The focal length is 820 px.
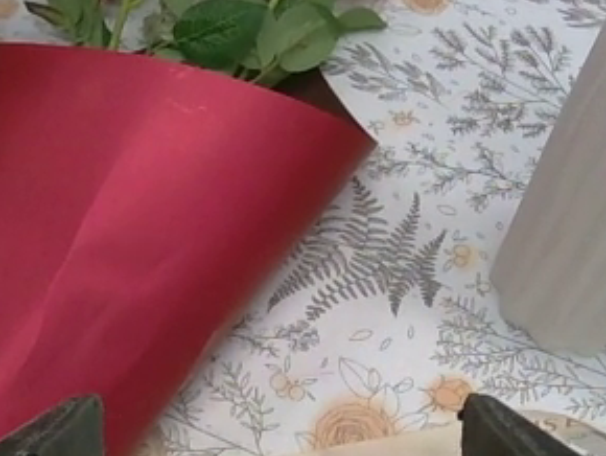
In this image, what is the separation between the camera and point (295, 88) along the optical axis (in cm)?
50.6

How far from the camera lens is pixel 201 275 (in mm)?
368

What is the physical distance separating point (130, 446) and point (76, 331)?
6.6 centimetres

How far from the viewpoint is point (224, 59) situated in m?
0.46

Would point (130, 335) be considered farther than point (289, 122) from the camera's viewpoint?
No

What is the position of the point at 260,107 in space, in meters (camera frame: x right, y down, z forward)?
(-0.019, -0.053, 0.372)

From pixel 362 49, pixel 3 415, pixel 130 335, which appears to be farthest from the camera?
pixel 362 49

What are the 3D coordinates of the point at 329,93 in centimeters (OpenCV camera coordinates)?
(1.5, -8.0, 50.4)

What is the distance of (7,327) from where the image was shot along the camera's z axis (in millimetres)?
331

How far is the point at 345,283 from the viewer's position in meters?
0.44

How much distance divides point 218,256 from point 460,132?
0.19 metres

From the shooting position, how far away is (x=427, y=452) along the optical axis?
15.47 inches

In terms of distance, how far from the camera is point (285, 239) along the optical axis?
0.40 metres

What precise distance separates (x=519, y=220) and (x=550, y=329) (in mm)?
58

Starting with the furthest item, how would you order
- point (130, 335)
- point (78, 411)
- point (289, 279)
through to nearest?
point (289, 279) > point (130, 335) > point (78, 411)

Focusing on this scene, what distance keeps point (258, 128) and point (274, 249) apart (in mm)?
60

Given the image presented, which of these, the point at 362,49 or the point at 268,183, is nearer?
the point at 268,183

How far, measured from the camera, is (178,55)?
45.9cm

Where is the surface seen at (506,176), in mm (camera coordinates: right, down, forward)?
(116, -29, 478)

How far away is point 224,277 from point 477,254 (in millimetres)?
151

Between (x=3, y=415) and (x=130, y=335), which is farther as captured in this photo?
(x=130, y=335)

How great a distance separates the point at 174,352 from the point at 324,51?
0.21 metres

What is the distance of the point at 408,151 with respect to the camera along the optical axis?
1.594 ft
